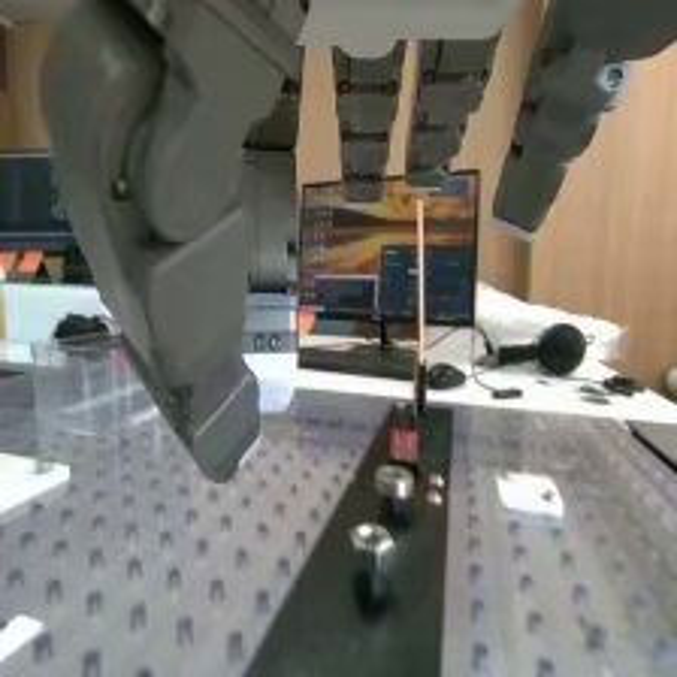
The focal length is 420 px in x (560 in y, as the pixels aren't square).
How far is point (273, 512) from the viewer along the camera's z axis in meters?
0.27

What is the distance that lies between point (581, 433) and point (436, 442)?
16.9 centimetres

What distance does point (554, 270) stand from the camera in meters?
2.49

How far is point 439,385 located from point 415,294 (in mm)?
327

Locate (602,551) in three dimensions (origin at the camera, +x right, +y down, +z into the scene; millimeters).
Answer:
(149, 93, 236)

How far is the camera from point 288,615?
0.18 metres

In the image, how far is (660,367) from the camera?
237.4 centimetres

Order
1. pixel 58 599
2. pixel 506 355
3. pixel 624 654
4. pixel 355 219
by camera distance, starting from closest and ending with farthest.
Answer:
pixel 624 654, pixel 58 599, pixel 506 355, pixel 355 219

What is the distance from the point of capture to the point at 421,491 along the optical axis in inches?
11.09

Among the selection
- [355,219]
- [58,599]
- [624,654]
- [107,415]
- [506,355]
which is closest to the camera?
[624,654]

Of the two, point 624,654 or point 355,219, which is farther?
point 355,219

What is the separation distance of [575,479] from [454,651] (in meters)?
0.20

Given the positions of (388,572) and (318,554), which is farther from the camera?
(318,554)

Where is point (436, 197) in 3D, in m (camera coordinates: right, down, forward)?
(0.263, -0.293, 1.159)

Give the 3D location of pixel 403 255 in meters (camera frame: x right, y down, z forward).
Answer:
(0.173, -0.176, 1.186)

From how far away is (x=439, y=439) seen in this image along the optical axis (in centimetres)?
37.1

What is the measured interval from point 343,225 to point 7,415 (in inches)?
37.57

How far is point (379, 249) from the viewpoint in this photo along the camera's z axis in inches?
47.87

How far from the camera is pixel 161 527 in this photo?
0.821 feet

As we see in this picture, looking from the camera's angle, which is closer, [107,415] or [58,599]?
[58,599]

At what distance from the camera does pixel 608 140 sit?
2351mm

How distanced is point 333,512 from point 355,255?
1.02 m

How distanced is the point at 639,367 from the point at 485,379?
1980 millimetres
